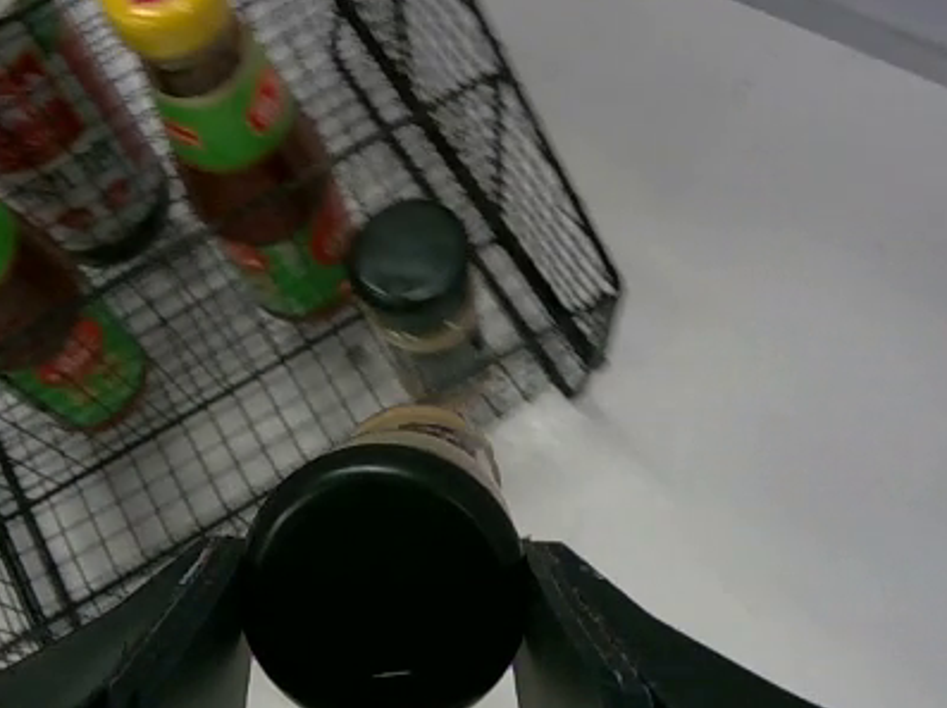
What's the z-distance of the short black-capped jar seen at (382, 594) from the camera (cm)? approximately 12.6 centimeters
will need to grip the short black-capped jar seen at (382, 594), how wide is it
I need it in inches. approximately 1.6 inches
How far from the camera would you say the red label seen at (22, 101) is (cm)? approximately 31.0 centimeters
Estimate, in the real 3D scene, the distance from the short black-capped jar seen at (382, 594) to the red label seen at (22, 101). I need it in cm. approximately 25.5 centimeters
